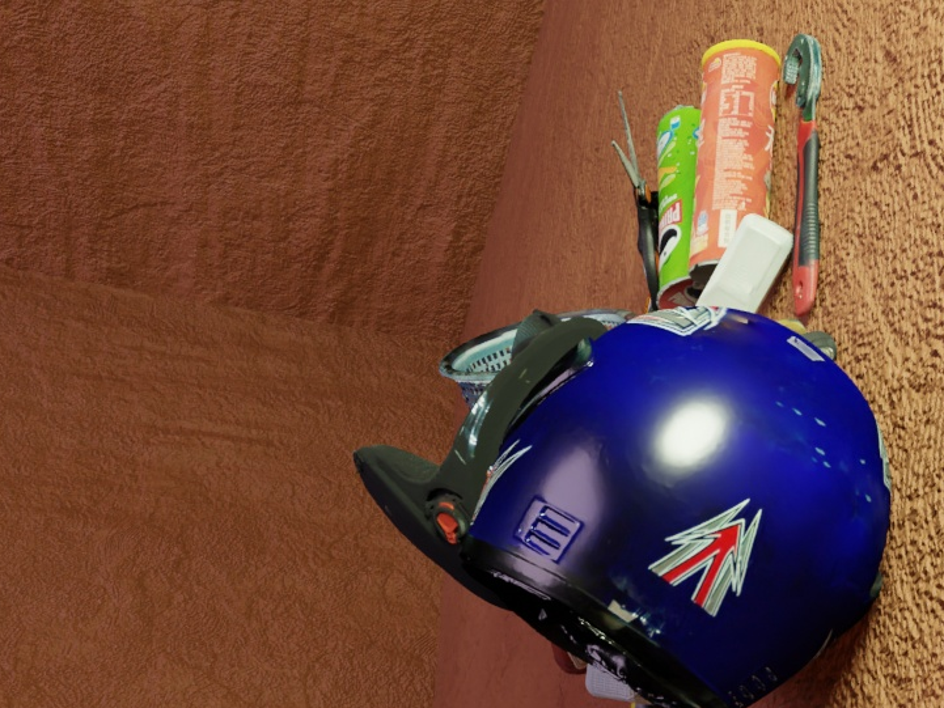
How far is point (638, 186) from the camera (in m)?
1.187
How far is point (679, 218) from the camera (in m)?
1.152
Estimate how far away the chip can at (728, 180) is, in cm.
107.0
